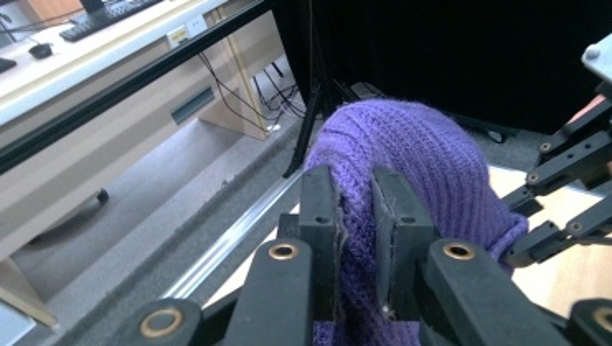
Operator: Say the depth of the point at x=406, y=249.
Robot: Looks like 8 cm.
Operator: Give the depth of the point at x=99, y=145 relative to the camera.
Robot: Maybe 124 cm.
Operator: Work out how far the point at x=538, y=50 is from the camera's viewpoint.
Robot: The depth is 113 cm.
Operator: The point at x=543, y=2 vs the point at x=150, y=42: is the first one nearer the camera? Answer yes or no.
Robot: yes
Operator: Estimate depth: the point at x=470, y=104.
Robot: 143 cm from the camera.
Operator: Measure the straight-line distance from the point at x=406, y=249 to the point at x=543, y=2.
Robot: I get 128 cm.
